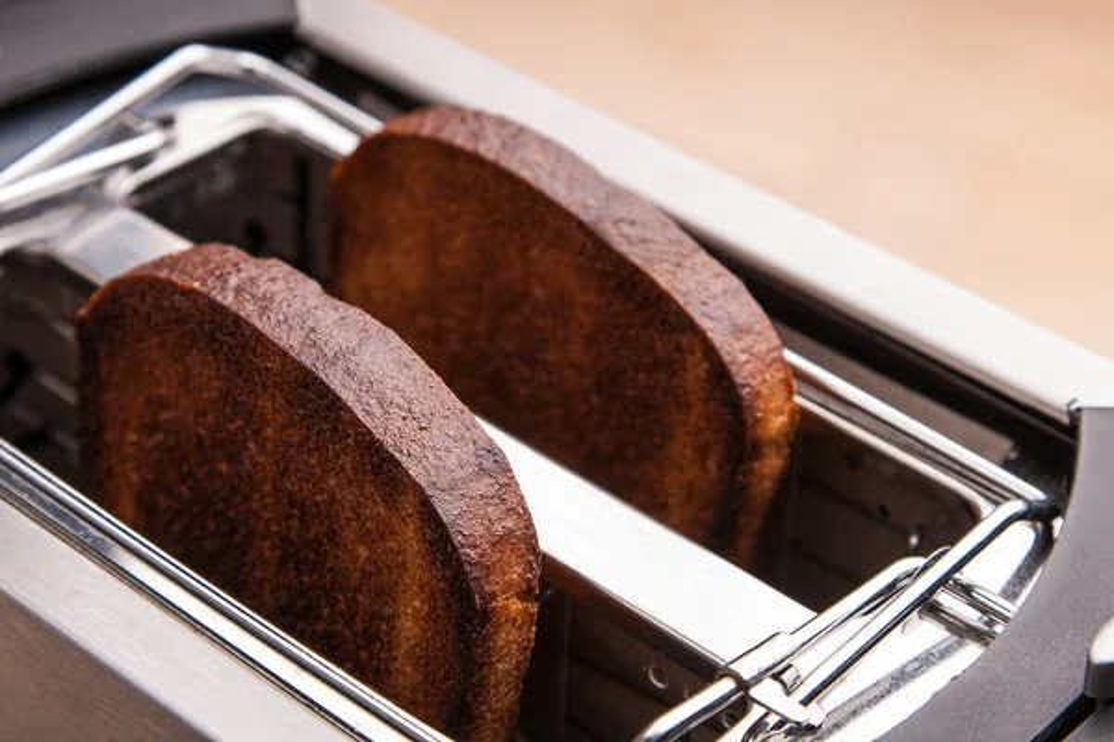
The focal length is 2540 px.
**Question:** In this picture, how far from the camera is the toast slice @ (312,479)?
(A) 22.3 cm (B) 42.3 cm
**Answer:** B

